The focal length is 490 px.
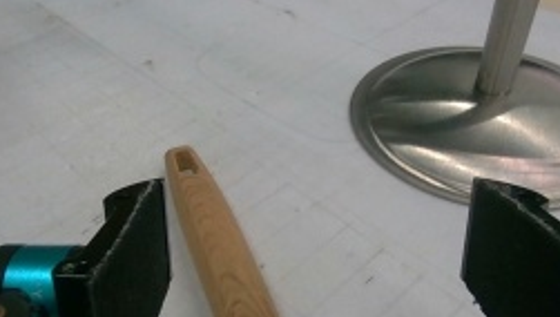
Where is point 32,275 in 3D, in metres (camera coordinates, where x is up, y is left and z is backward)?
(-0.018, 0.038, -0.071)

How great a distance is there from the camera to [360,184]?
9.43 inches

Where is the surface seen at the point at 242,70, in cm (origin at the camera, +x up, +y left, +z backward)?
(5.8, 2.5, -32.8)

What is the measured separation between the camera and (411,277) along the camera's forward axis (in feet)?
0.644

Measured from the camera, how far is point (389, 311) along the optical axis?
18.5 cm

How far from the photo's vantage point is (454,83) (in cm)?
29.0

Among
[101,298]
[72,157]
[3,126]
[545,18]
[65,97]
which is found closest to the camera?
[101,298]

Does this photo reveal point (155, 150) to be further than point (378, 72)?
No

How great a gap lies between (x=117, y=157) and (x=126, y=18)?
7.09 inches

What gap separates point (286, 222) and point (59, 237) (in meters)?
0.106

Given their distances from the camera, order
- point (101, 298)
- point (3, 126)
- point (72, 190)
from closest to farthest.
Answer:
1. point (101, 298)
2. point (72, 190)
3. point (3, 126)

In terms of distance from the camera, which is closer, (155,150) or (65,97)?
(155,150)

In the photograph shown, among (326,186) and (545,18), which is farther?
(545,18)

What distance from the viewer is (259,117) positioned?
0.286 metres

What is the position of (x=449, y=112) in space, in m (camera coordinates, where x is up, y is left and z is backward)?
(0.025, -0.092, -0.269)

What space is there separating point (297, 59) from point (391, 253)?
172 millimetres

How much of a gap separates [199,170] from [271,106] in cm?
8.0

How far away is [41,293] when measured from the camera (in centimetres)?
6.9

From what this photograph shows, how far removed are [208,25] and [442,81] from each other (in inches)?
7.23

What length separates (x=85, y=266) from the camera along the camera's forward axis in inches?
2.66

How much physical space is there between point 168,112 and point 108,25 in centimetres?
14.4

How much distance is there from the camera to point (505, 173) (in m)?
0.233

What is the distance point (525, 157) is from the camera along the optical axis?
0.780 feet
